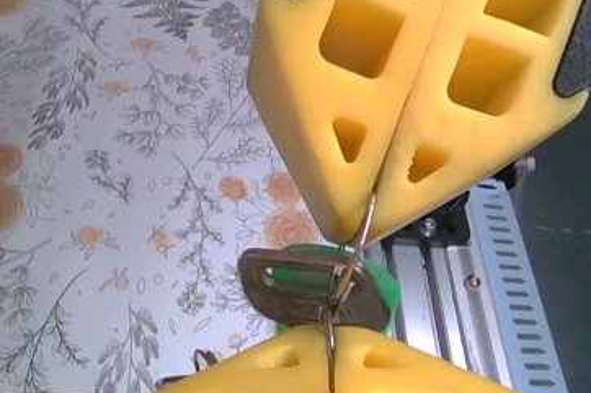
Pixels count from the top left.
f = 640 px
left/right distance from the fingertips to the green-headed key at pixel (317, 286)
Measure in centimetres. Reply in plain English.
The arm's lateral step to align the jaws with the green-headed key at pixel (317, 286) is 0.2 cm to the left.
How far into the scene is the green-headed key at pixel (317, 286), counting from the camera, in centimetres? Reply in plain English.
The green-headed key at pixel (317, 286) lies at roughly 9.3 cm from the camera.
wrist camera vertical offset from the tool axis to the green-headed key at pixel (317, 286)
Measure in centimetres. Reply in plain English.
Measured in the wrist cam image, the green-headed key at pixel (317, 286)'s vertical distance from the end effector's aim line is 1.0 cm up.
